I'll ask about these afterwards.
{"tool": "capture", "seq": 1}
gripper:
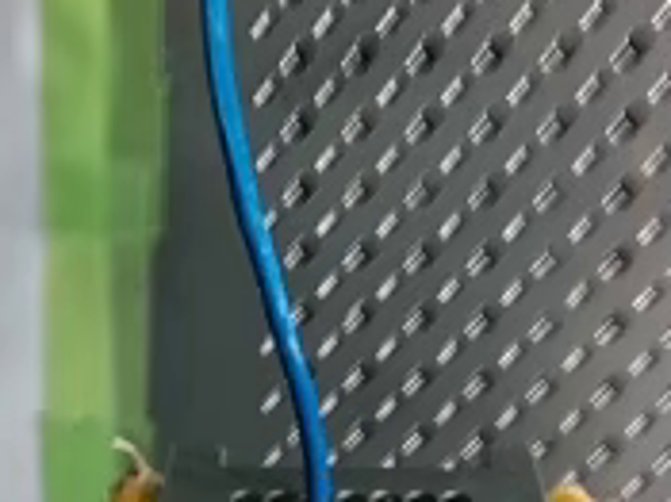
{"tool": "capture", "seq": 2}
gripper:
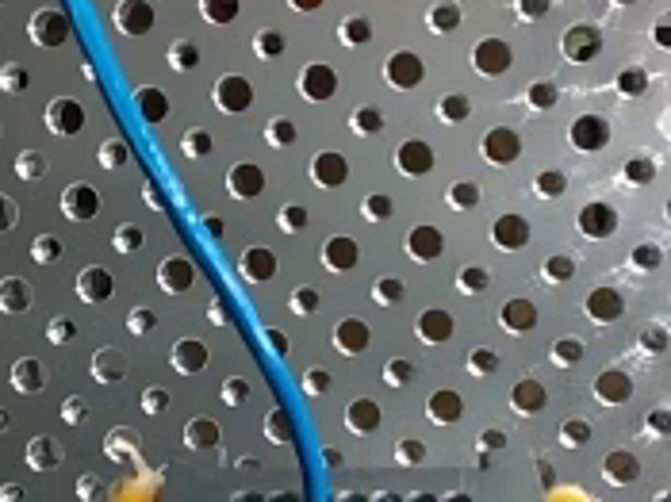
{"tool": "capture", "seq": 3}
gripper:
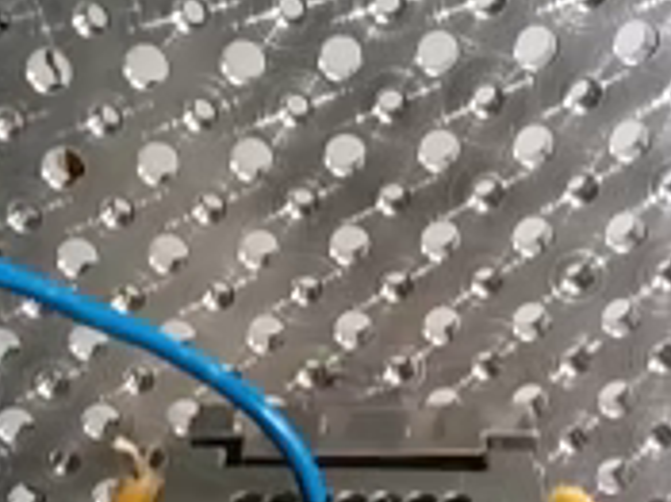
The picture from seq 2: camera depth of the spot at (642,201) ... 261 millimetres.
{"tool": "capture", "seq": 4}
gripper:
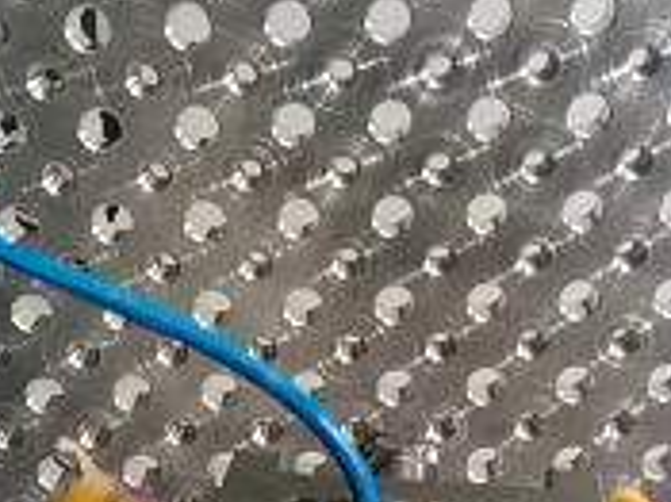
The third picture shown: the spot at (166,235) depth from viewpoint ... 265 millimetres.
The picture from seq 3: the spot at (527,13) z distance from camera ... 249 millimetres.
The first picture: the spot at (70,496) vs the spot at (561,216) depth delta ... 52 millimetres.
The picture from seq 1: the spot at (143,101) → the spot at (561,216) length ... 136 millimetres.
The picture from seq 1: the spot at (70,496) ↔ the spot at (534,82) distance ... 211 millimetres.
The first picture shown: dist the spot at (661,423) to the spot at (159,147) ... 181 millimetres.
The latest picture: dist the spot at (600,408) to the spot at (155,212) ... 111 millimetres.
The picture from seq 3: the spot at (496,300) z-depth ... 266 millimetres.
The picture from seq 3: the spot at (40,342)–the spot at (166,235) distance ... 40 millimetres.
